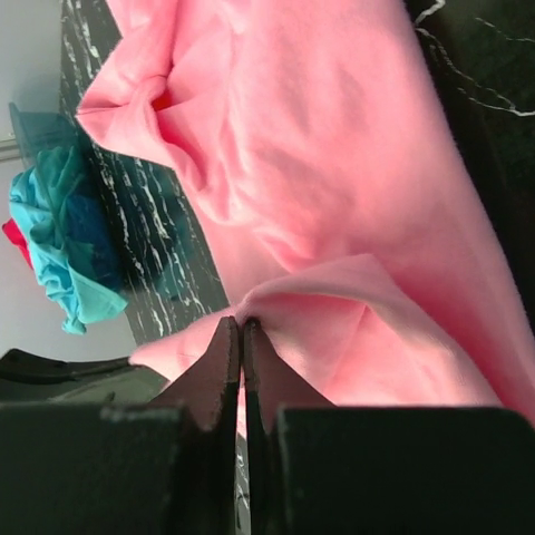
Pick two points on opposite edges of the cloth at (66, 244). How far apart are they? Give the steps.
Physical size ≈ 26.2 cm
Opposite edges: (37, 160), (94, 322)
Size in the image = √((94 − 37)² + (322 − 160)²) = 172 px
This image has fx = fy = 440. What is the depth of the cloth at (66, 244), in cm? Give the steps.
Distance = focal length × physical size / size in the image = 440 × 26.2 / 172 = 67.0 cm
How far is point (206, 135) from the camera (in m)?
0.213
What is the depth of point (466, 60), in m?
0.131
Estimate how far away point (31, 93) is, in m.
0.690
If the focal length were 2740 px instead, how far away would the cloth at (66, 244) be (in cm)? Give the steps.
Distance = focal length × physical size / size in the image = 2740 × 26.2 / 172 = 417.4 cm
